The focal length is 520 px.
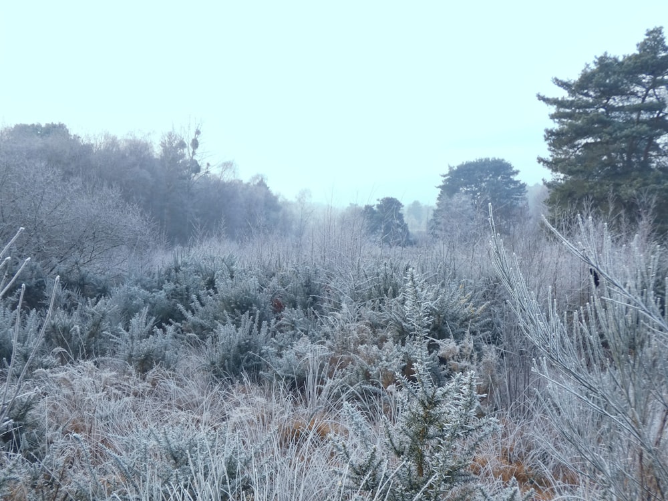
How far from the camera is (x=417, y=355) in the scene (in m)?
2.45

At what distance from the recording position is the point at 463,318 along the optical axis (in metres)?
5.00

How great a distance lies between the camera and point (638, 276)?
72.2 inches

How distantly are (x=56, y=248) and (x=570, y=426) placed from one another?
932 centimetres

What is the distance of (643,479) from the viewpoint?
2025 millimetres

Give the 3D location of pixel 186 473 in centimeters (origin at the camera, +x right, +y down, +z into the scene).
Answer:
(-71, 108, 249)

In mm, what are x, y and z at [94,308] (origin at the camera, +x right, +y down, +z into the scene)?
(-2533, 618, 5457)

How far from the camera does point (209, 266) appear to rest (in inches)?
313

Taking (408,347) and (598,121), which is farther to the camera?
(598,121)

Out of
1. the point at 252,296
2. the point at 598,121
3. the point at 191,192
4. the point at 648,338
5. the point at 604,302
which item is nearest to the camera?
the point at 648,338

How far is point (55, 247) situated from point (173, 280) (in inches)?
114

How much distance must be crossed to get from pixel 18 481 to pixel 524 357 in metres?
3.55

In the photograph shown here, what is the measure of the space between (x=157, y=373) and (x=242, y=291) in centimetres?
176

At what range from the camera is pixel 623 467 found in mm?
2057

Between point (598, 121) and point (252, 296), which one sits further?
point (598, 121)

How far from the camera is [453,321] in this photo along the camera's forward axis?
195 inches

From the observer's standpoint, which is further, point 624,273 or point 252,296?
point 252,296

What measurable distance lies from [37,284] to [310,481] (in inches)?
257

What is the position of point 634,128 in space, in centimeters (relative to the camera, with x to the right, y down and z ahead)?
(1029, -418, 1769)

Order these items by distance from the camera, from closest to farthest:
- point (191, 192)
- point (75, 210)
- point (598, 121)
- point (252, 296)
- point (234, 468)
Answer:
point (234, 468), point (252, 296), point (75, 210), point (598, 121), point (191, 192)

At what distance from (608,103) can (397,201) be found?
43.2 ft

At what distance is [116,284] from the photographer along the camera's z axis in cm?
827

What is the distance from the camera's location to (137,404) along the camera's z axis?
12.9 feet
